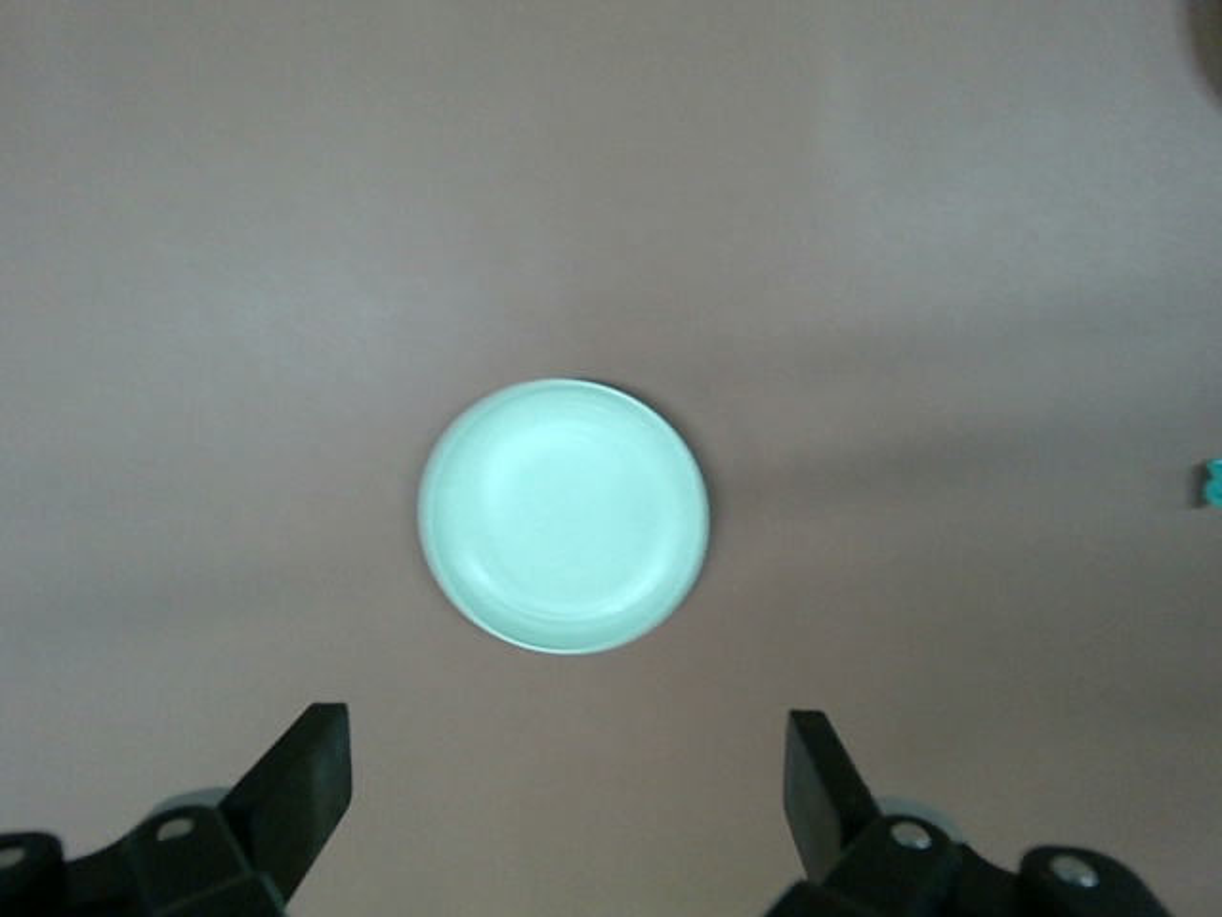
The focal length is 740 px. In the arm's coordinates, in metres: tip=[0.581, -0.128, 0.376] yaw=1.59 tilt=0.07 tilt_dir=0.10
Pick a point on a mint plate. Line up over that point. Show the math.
Mint plate: pixel (564, 514)
Where the gripper would land: (600, 472)
Gap right in the picture ≈ -0.028 m
Gap up in the picture ≈ -0.031 m
Picture right, in the arm's axes = (cos(yaw), sin(yaw)) = (cos(1.59), sin(1.59)) = (-0.019, 1.000)
Picture up, in the arm's axes = (-sin(yaw), cos(yaw)) = (-1.000, -0.019)
Move = gap right * picture right + gap up * picture up = -0.028 * (-0.019, 1.000) + (-0.031) * (-1.000, -0.019) = (0.032, -0.027) m
New position = tip + move = (0.581, -0.128) + (0.032, -0.027) = (0.613, -0.155) m
Length of the move = sqrt(0.032^2 + (-0.027)^2) = 0.042 m
Lined up before the move (within 0.02 m)? 0.042 >= 0.02, so no
